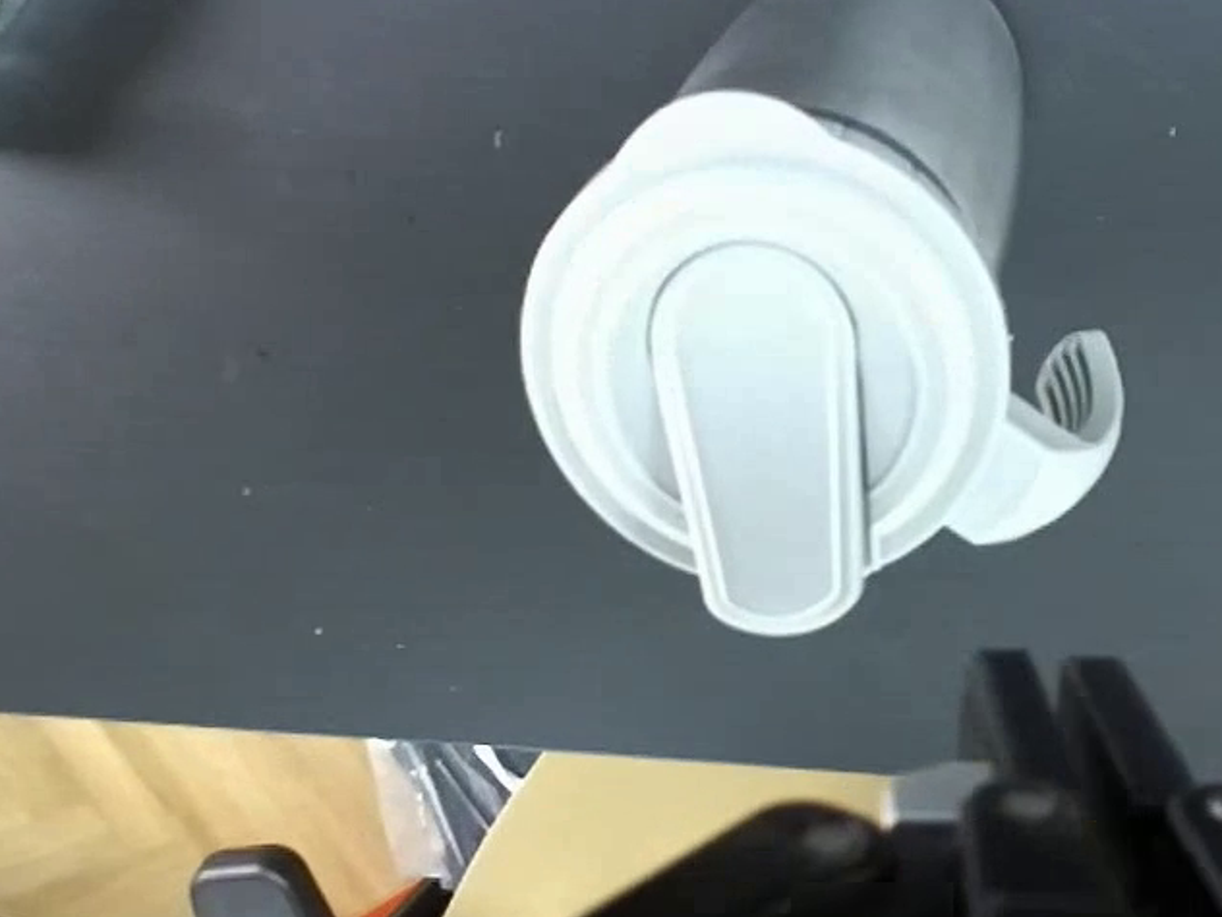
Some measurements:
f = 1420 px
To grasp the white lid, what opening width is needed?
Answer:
8.7 cm.
